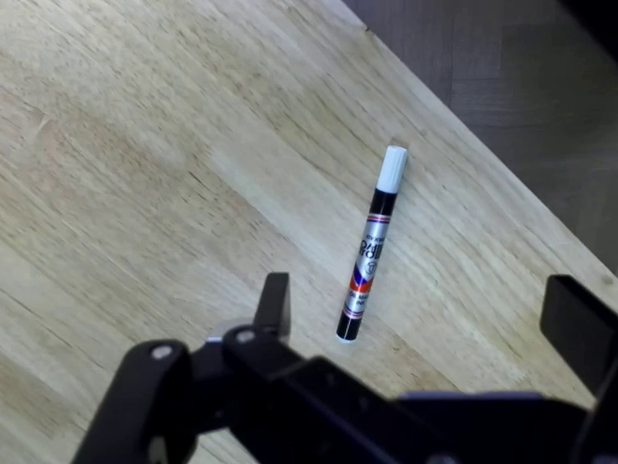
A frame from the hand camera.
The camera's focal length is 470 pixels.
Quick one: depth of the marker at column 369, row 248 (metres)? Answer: 0.317 m
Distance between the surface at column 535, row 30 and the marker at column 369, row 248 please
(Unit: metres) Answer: 0.811 m
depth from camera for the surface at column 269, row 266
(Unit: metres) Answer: 0.350 m
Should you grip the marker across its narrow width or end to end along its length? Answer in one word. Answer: Width
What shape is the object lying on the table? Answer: It is a long, thin cylinder.
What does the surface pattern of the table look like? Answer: It has pale wood grain with darker streaks running diagonally.
